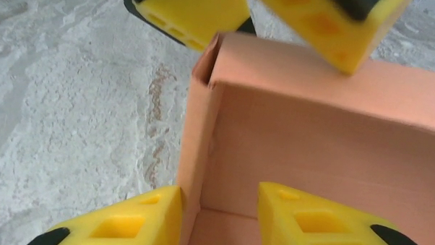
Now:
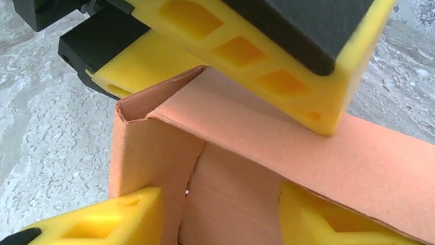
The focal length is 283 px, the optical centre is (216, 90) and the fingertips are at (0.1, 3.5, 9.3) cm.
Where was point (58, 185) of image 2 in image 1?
[58, 142]
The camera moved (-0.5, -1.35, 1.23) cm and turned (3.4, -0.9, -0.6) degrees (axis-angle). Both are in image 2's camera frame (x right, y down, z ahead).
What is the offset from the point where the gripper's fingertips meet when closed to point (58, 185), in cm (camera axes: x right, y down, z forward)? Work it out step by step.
Match in image 1: (58, 142)
Lens distortion: small
With the camera's turn undone = (58, 142) rotated by (-3.4, 0.9, 0.6) degrees = (61, 157)
Parallax in y = 157 - 185 = -28 px
Pixels from centre = 157 - 90 = 67 px
Depth = (focal length * move down - pixels from centre * move ahead) / parallax = (283 * (-1.35) - 67 * 1.23) / (-28) = (-382.05 - 82.41) / (-28) = -464.46 / (-28) = 16.6 cm
Right of the camera = (x - centre x) * depth / focal length = (58 - 216) * 16.6 / 283 = -9.3 cm
Down from the camera = (y - centre y) * depth / focal length = (185 - 90) * 16.6 / 283 = 5.6 cm
Offset = (right, down, depth) - fingertips = (-9.3, 5.6, 16.6) - (0.1, 3.5, 9.3) = (-9.4, 2.1, 7.3) cm
Would closing now pinch that exact spot? no
